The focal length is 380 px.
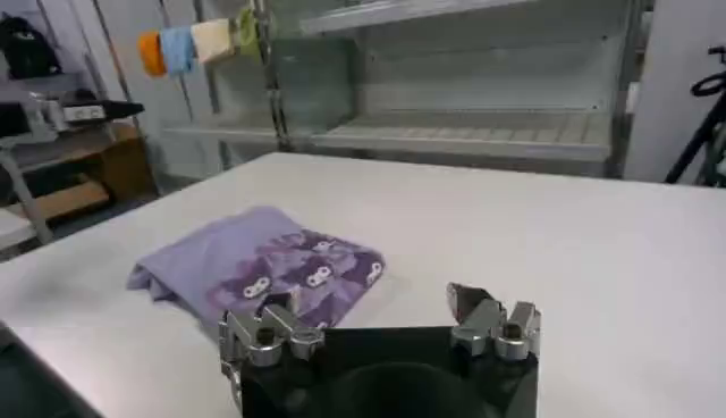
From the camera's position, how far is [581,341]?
11.43 inches

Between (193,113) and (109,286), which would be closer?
(109,286)

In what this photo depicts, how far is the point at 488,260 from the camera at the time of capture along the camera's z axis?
1.334 ft

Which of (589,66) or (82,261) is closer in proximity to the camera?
(82,261)

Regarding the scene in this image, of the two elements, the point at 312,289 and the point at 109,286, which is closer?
the point at 312,289

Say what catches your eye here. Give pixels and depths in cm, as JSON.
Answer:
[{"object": "folded shirt", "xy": [267, 267], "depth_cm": 38.3}]

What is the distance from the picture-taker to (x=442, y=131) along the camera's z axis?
118.4cm

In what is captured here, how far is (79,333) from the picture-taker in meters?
0.376

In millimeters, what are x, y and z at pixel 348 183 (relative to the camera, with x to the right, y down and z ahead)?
(-34, -59, 681)

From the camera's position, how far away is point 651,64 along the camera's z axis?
1.114 meters

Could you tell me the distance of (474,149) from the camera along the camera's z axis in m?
1.034

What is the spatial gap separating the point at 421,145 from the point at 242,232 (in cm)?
76.3

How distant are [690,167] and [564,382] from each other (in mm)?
1162

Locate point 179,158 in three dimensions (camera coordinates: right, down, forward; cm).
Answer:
(-116.8, -35.7, 232.7)

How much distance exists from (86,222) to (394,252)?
9.237 feet

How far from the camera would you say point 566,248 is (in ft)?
1.342

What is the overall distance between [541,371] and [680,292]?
16.4cm

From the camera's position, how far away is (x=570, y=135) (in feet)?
3.223
